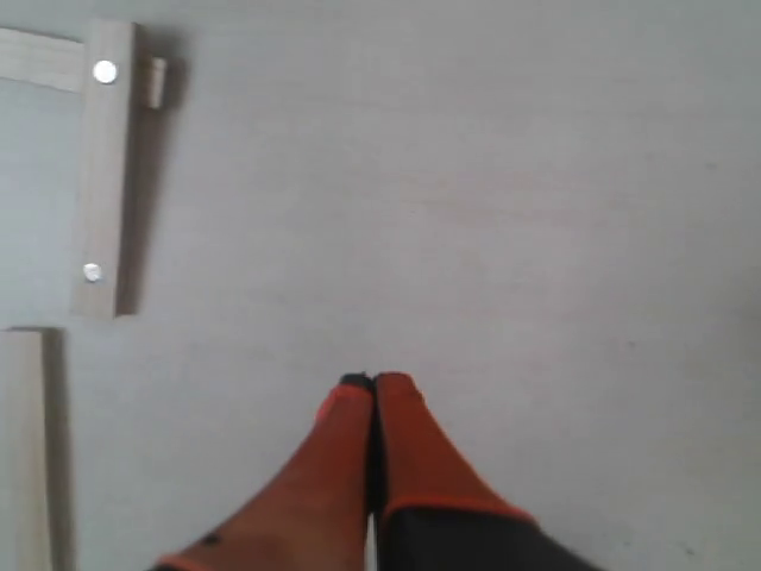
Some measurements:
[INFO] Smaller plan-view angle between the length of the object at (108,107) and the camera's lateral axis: 79 degrees
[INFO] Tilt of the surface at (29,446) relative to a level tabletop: 4 degrees
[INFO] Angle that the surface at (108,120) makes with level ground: 6 degrees
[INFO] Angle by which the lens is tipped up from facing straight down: 11 degrees
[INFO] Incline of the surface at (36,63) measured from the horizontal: 7 degrees
